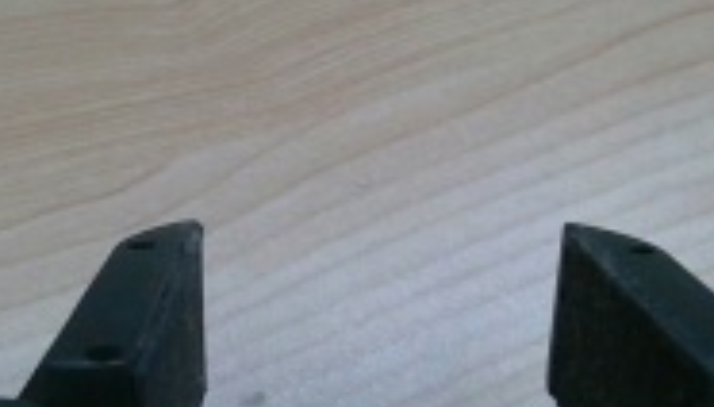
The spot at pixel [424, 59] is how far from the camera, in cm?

approximately 20 centimeters

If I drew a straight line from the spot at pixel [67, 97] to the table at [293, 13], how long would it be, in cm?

approximately 6 centimeters

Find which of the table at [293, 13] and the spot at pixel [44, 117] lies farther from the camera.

the table at [293, 13]

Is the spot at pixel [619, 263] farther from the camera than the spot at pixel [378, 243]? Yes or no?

no

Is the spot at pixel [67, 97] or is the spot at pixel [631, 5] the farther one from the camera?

the spot at pixel [631, 5]

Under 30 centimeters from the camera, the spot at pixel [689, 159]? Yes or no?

yes

